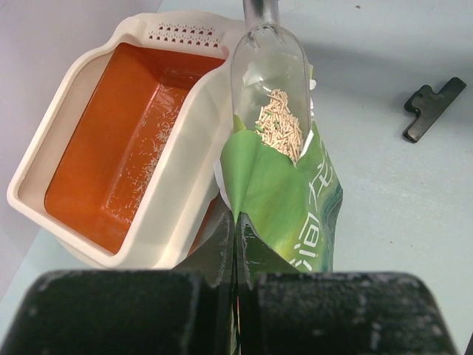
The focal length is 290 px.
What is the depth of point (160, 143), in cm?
53.3
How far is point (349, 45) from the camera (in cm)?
45.7
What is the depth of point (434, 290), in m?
0.342
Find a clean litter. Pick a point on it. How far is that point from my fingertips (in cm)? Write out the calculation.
Where the fingertips would meet: pixel (235, 214), depth ≈ 14.9 cm
Clean litter: pixel (281, 126), depth ≈ 20.8 cm
Ahead = object depth - fingertip depth = 20.8 - 14.9 = 5.9 cm
Right of the fingertips ≈ 3.2 cm
Down from the fingertips ≈ -5.6 cm
Distance = √(ahead² + right² + down²) = √(5.9² + 3.2² + (-5.6)²) = 8.7 cm
